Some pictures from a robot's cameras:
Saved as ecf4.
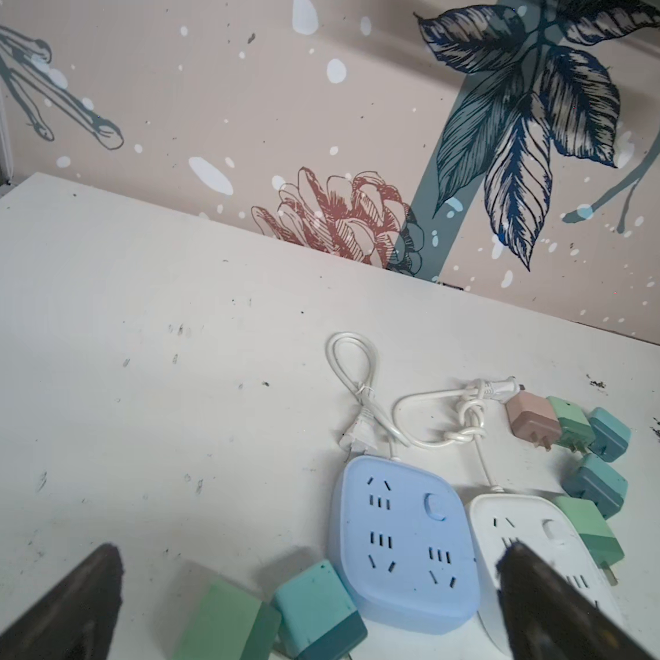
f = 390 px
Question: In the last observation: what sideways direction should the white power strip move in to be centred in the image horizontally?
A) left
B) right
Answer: A

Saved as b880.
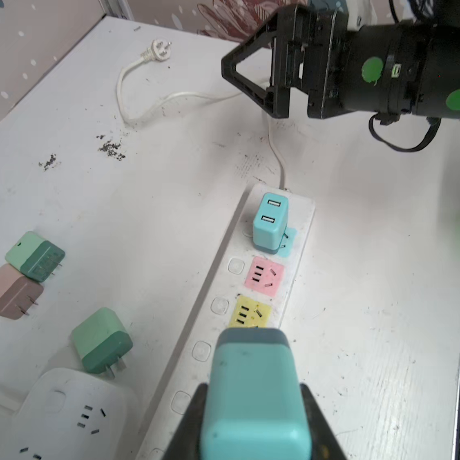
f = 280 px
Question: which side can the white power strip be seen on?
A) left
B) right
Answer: B

